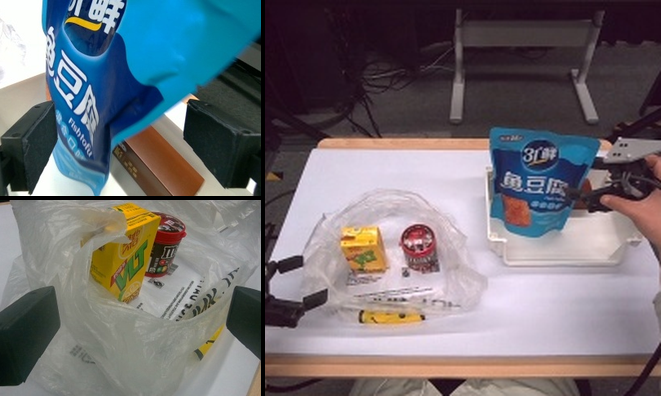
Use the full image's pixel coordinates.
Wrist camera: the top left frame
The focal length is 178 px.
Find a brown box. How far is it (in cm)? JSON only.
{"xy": [160, 162], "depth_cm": 21.2}
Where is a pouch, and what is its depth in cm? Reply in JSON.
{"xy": [104, 81], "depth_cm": 11.0}
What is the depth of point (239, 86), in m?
1.606
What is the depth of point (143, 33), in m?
0.079
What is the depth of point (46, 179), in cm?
23.1
